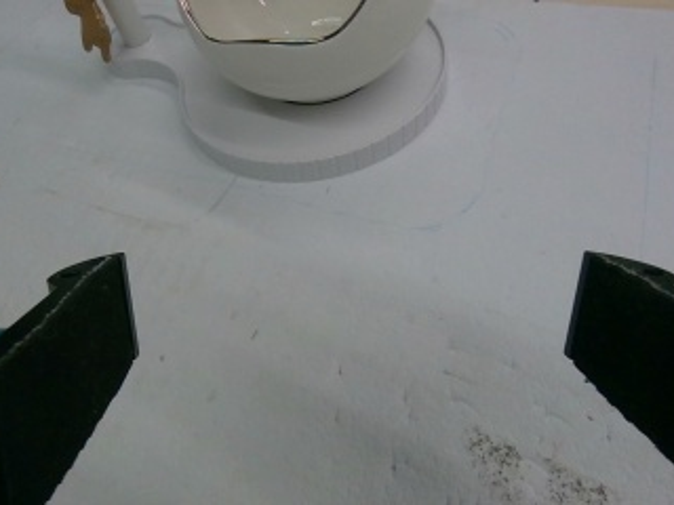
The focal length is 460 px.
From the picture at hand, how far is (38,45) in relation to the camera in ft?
1.210

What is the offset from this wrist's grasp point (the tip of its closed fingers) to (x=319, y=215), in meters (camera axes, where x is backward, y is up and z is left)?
(-0.129, 0.026, 0.010)

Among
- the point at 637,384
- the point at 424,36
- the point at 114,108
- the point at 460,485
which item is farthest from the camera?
the point at 114,108

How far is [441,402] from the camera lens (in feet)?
0.608

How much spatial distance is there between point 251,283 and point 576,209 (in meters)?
0.161

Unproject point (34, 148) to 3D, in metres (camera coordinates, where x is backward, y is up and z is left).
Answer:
(-0.297, 0.072, 0.208)

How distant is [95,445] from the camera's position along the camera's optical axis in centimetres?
18.7

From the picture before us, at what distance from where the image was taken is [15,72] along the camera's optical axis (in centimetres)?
35.0

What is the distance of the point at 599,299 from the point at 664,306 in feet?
0.044

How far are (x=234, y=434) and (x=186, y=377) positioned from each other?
0.115 feet

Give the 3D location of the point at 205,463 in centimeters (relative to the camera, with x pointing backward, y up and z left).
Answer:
(-18.0, -8.5, 5.3)

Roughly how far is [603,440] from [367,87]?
20.6cm

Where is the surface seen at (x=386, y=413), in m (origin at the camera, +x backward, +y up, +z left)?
(-0.185, -0.064, -0.019)

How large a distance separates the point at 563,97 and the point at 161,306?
249mm

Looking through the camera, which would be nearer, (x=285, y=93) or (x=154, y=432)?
(x=154, y=432)

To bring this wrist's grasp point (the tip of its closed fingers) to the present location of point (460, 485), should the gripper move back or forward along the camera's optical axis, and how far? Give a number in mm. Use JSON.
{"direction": "forward", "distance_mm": 56}

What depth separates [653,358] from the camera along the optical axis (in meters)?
0.079

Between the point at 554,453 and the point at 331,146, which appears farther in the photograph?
the point at 331,146

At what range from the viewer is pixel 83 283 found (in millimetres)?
75

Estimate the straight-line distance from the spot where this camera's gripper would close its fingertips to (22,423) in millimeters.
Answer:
71

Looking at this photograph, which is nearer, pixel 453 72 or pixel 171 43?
pixel 453 72

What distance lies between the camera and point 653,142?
24.6 centimetres

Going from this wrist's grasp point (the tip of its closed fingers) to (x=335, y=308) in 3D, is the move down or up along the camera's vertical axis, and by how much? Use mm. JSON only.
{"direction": "down", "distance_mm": 19}

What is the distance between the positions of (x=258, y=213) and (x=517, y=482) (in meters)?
0.168

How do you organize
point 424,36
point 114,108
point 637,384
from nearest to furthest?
1. point 637,384
2. point 424,36
3. point 114,108

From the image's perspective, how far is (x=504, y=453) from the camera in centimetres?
17.4

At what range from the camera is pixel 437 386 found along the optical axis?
0.620 ft
